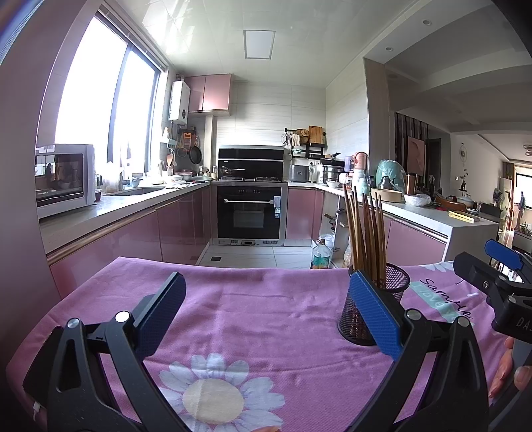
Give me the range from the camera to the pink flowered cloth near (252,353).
21.4 centimeters

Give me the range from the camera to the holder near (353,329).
22.9 centimeters

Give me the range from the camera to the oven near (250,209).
232.2 centimeters

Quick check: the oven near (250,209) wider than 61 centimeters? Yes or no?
yes

